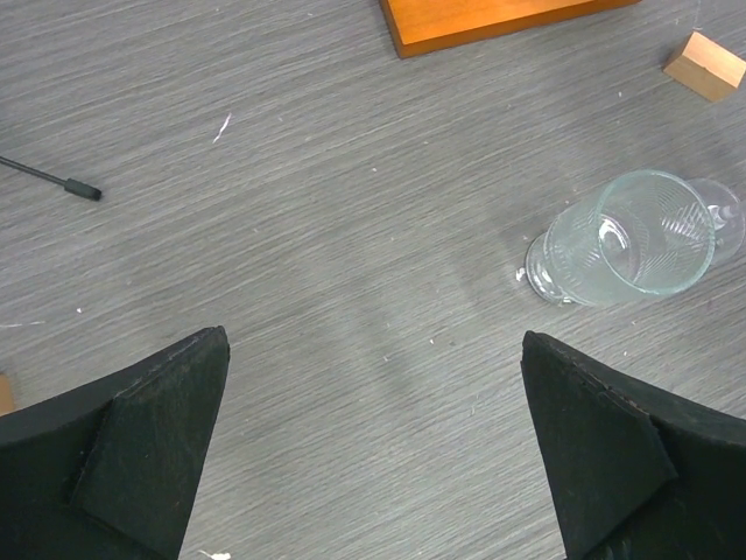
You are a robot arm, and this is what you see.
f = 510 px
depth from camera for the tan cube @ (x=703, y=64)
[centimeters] 38.2 centimeters
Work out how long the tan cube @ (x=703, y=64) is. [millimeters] 53 millimeters
